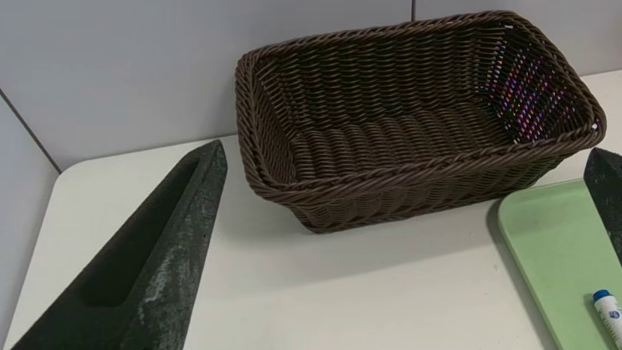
> Quick one: depth of the dark brown basket?
(A) 12.2 centimeters
(B) 25.6 centimeters
(C) 54.1 centimeters
(C) 54.1 centimeters
> how wide would u say the dark brown basket is
(A) 4.4 centimeters
(B) 9.1 centimeters
(C) 19.1 centimeters
(C) 19.1 centimeters
